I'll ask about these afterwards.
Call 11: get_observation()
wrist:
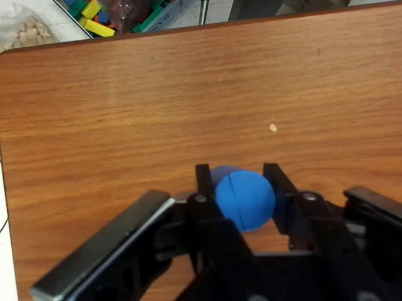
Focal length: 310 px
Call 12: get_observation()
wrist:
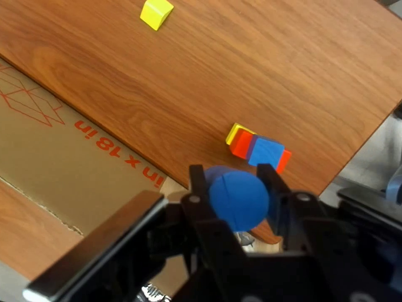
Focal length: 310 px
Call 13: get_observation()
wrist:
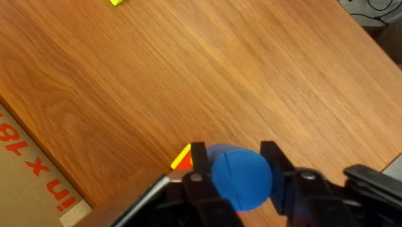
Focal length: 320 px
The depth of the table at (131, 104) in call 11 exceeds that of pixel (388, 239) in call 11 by 0.109 metres.
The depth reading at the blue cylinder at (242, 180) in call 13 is 0.143 metres.
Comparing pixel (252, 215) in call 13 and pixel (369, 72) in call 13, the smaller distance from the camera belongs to pixel (252, 215) in call 13.
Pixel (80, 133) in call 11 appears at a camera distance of 0.219 metres.
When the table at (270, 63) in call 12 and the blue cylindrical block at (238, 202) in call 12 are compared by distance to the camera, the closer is the blue cylindrical block.
